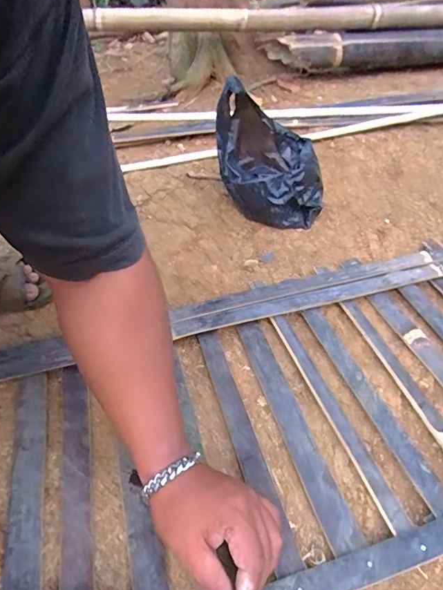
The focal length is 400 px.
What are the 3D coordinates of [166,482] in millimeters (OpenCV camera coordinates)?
(-48, 166, 353)

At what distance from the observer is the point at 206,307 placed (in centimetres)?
58.3

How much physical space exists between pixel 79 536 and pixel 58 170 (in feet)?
1.141

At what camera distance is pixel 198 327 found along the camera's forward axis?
0.560 m

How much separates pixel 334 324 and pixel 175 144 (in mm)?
633

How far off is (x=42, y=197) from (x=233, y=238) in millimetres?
492

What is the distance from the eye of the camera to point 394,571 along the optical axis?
355mm

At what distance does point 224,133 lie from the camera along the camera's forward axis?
28.20 inches

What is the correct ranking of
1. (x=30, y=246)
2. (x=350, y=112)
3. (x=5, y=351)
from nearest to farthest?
(x=30, y=246), (x=5, y=351), (x=350, y=112)

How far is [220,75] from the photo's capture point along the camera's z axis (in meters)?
1.175

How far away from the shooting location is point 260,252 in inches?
27.76

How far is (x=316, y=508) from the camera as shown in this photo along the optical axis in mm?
407

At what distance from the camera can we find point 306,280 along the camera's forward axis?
629mm

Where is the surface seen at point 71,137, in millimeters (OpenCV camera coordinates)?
(-94, -99, 257)

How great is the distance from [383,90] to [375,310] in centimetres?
84.3

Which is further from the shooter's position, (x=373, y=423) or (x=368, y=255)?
(x=368, y=255)

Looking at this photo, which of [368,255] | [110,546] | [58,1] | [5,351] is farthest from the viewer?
[368,255]

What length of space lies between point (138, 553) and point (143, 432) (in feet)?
0.416

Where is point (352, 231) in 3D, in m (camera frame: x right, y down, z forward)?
(0.241, -0.116, 0.746)

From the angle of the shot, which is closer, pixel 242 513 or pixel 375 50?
pixel 242 513

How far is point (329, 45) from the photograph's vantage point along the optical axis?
1156 mm

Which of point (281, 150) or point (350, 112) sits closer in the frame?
point (281, 150)

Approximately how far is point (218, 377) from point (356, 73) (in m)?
1.137
